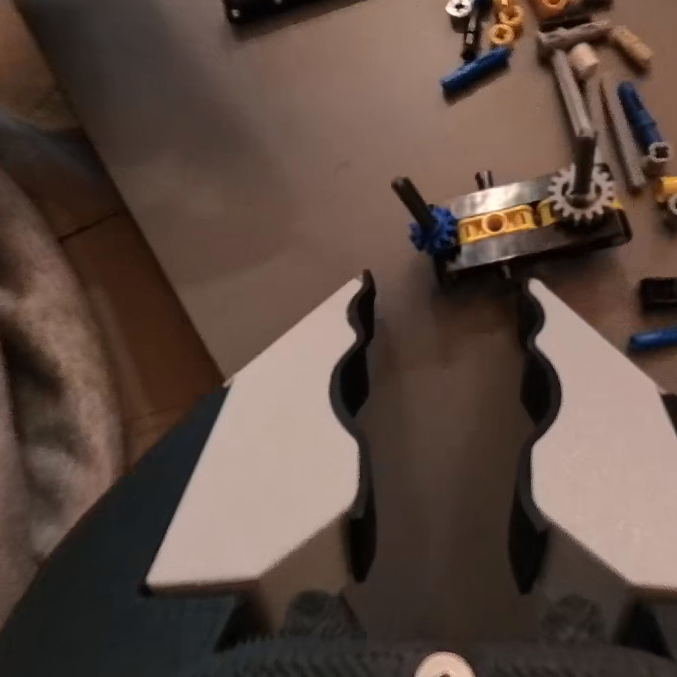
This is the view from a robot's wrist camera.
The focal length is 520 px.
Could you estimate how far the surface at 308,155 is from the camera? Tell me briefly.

Somewhere near 0.180 m.

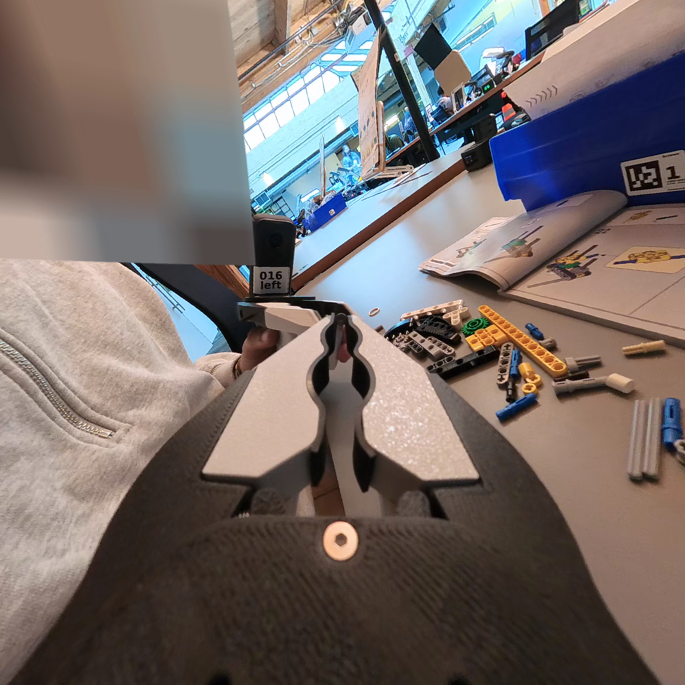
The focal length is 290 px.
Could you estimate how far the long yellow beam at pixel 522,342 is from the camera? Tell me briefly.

Somewhere near 0.197 m.

